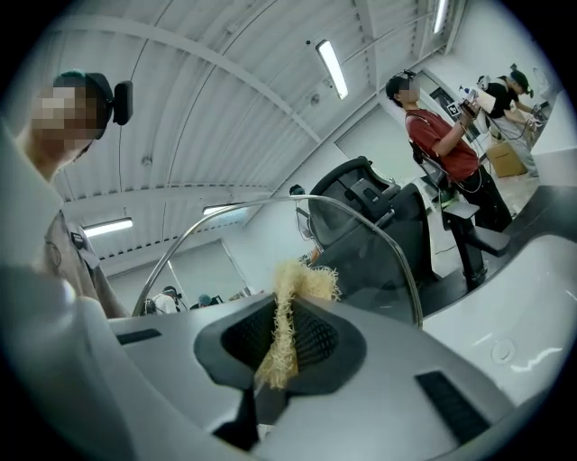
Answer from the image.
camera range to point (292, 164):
139.5 inches
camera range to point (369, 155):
108.4 inches
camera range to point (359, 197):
13.3 inches
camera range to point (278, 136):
93.0 inches
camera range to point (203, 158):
71.6 inches
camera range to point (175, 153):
55.7 inches
